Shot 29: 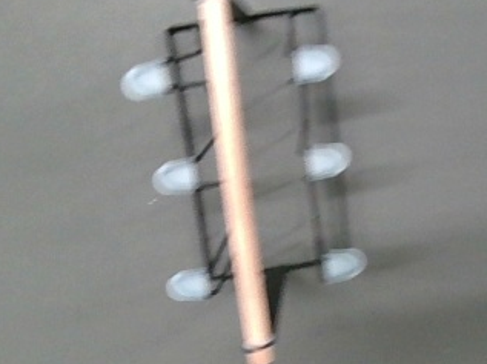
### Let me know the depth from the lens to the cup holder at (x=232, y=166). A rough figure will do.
about 373 mm

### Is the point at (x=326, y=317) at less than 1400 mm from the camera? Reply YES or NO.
YES

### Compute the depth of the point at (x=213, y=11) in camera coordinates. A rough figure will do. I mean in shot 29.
about 359 mm

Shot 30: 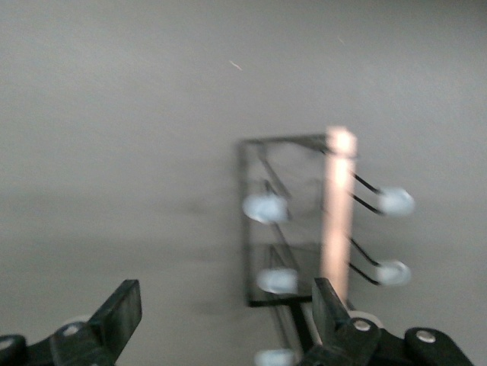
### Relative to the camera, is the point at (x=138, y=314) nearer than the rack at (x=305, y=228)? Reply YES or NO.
YES

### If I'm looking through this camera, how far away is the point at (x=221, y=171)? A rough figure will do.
about 379 mm

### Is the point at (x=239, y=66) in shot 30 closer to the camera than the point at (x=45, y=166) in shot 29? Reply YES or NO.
YES

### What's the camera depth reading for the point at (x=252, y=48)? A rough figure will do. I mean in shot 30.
about 354 mm

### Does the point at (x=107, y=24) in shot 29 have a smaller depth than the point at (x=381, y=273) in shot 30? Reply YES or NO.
NO

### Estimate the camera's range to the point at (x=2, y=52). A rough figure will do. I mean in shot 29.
about 556 mm

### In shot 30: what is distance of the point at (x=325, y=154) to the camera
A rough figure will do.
about 383 mm

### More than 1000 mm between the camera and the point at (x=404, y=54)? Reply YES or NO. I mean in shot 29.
NO

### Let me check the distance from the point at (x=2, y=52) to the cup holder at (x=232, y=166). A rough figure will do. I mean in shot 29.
about 286 mm

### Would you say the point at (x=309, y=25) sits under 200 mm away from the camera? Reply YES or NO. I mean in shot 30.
NO

